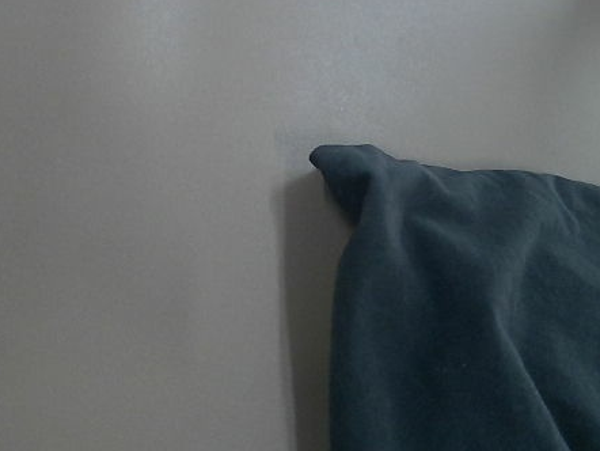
Compute the depth of the spot at pixel (124, 375) in camera coordinates. Use cm. Answer in a sentence. Answer: In camera coordinates, the spot at pixel (124, 375) has a depth of 23.2 cm.
what depth is the spot at pixel (189, 143) at
Use cm. Answer in a sentence. Answer: Relative to the camera, the spot at pixel (189, 143) sits at a depth of 26.7 cm.
Which is the closer of the two, the spot at pixel (303, 326) or the spot at pixel (44, 434)? Answer in a sentence. Answer: Of the spot at pixel (44, 434) and the spot at pixel (303, 326), the one nearer the lens is the spot at pixel (44, 434).
